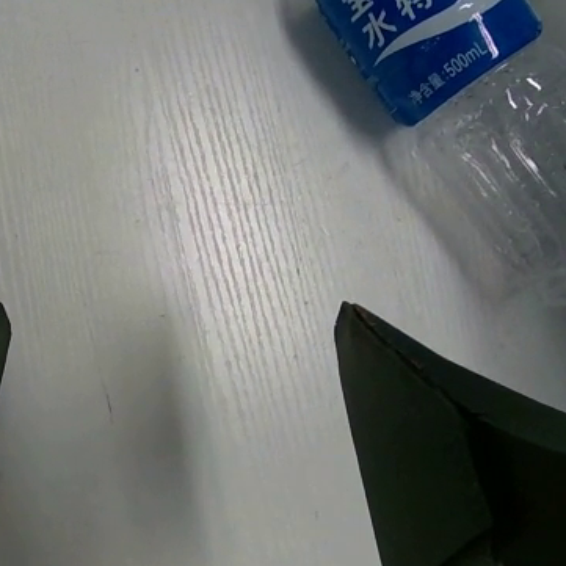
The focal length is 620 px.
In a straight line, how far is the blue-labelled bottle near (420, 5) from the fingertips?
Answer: 154 millimetres
